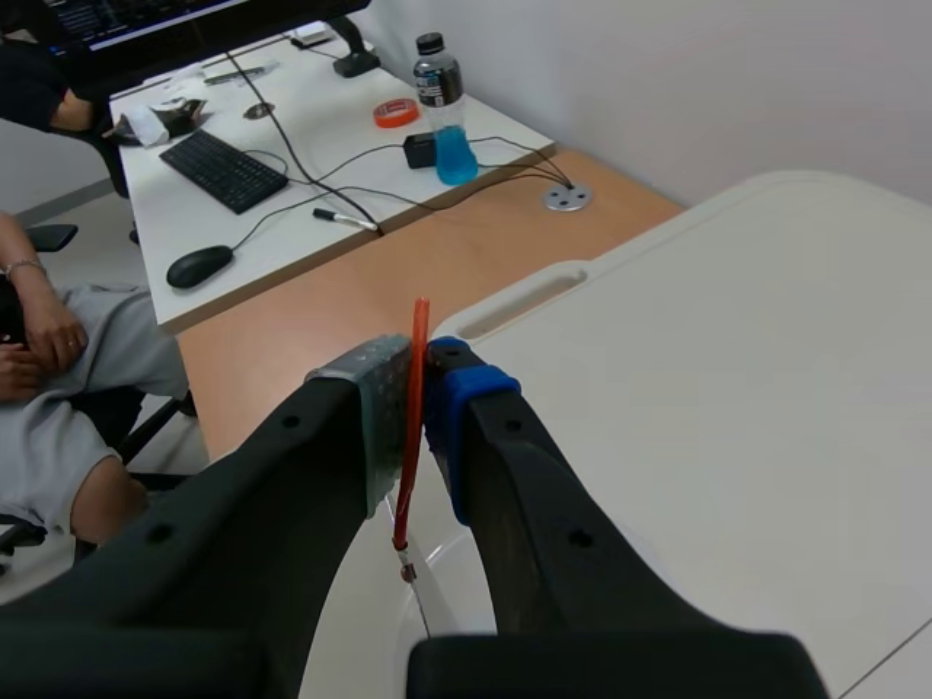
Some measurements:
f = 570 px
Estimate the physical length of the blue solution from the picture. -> Based on the photo, the length of the blue solution is estimated at 0.09 m.
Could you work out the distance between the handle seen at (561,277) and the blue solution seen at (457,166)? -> The 3D distance between the handle seen at (561,277) and the blue solution seen at (457,166) comes to 0.57 m.
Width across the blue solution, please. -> A gripper closing on the blue solution needs an opening of about 0.06 m.
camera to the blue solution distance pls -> The blue solution appears at a camera distance of 0.93 m.
